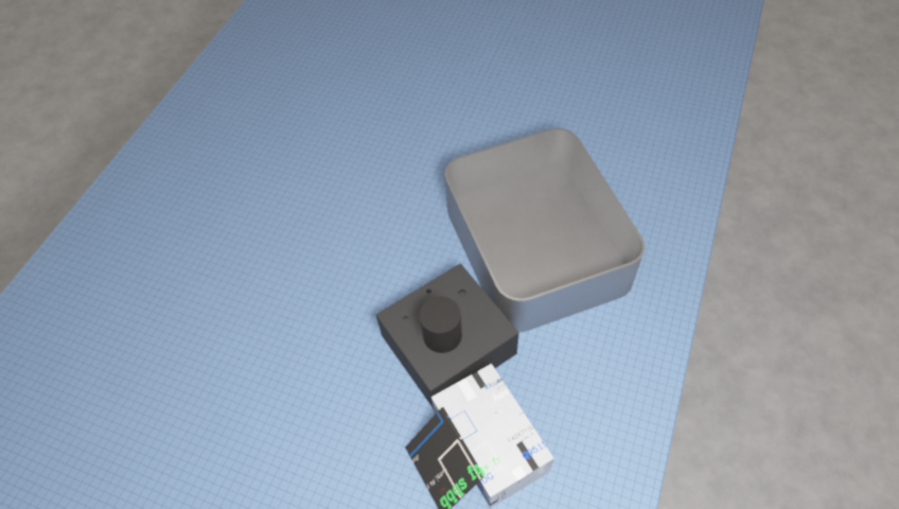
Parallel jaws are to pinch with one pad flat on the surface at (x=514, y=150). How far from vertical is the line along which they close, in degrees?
90°
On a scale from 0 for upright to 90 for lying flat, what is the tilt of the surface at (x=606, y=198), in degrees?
1°
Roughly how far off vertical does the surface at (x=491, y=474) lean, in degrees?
90°
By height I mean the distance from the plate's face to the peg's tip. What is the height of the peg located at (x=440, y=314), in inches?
2.1 in
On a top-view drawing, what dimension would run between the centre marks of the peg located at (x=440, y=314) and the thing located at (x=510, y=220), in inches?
8.4 in
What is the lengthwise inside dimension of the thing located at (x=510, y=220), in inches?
9.3 in
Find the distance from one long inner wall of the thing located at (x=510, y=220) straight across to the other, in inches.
7.6 in
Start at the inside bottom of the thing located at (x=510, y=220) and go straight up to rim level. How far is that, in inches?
3.2 in
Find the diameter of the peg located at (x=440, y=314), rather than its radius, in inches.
1.9 in
